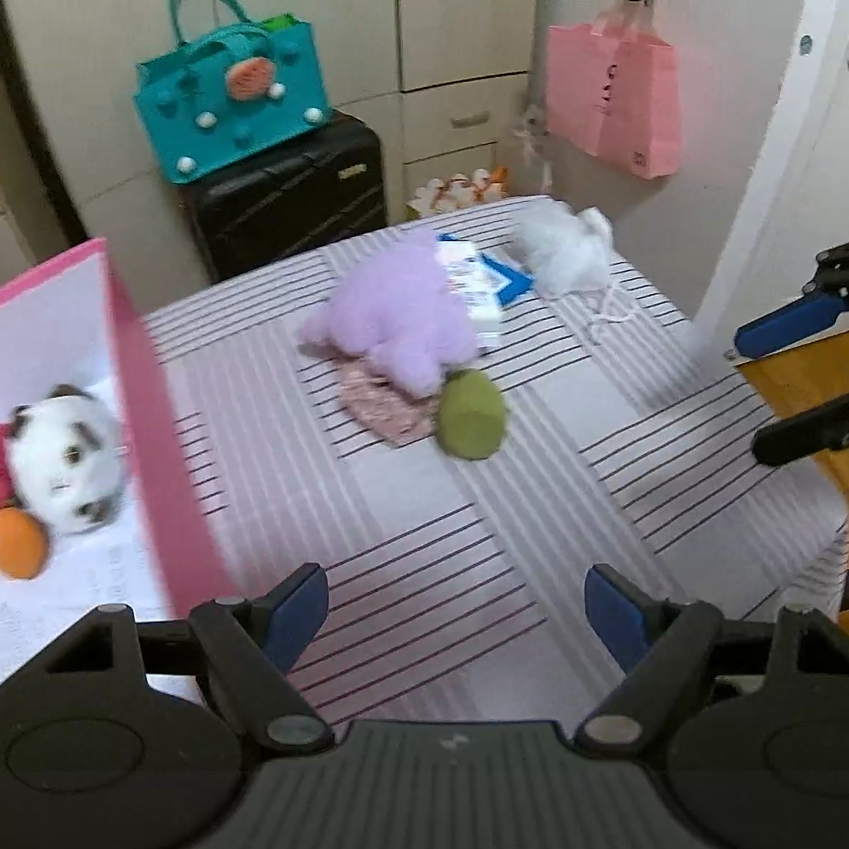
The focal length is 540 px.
Operator: Nudge the patterned cloth pouch a little leftward in the picture: are the orange ball and the patterned cloth pouch then closer together or further apart?
Robot: closer together
Operator: To keep a tool well away from the panda plush at (65, 464), on which side of the olive-green plush at (472, 424) should it wait, right or left in the image?
Robot: right
Operator: After rotating the picture a whole turn, is the olive-green plush at (472, 424) on the right or left of the panda plush at (65, 464)?
Robot: right
Operator: If the wrist rolled 180 degrees so the camera is upside down, would the patterned cloth pouch show up to the left or right of the orange ball?
Robot: left
